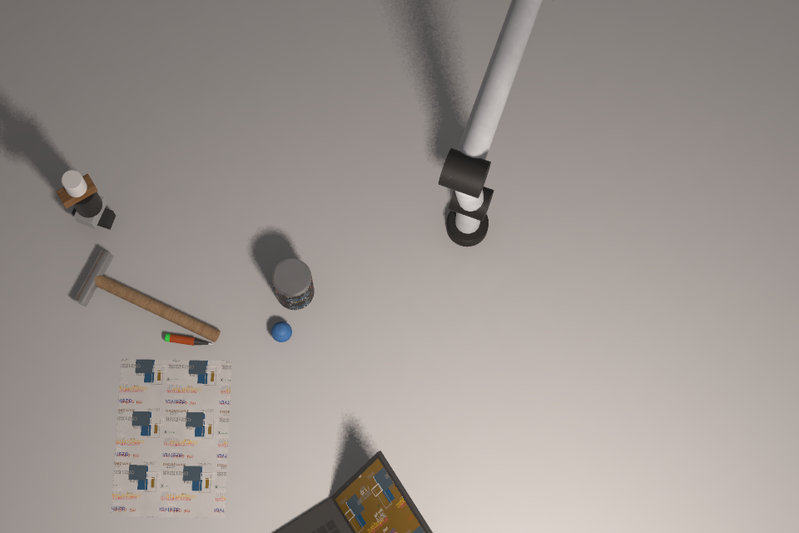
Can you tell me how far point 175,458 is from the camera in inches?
115.39

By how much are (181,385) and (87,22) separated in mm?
777

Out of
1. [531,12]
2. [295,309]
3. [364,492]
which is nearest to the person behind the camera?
[531,12]

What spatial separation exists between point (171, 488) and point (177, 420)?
0.129 metres

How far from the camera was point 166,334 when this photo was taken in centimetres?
298.0

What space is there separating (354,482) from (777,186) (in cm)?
102.3

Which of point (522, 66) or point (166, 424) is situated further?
point (522, 66)

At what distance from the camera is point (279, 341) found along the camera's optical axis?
2967 millimetres

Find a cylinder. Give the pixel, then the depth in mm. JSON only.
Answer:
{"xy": [74, 183], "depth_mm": 2838}

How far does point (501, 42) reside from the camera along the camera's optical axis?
2.564m

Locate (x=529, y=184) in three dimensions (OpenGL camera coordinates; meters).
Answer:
(0.256, 0.161, -3.080)

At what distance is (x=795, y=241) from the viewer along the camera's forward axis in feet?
10.007

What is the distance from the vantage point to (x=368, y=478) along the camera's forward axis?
2.790 meters

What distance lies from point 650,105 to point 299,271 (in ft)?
2.596

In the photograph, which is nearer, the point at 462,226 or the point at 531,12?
the point at 531,12

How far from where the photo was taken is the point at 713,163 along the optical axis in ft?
10.147

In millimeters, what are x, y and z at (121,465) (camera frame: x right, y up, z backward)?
(-519, -371, -2927)

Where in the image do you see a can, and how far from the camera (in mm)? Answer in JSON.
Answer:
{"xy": [293, 284], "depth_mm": 2909}

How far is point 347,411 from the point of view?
2.956 meters
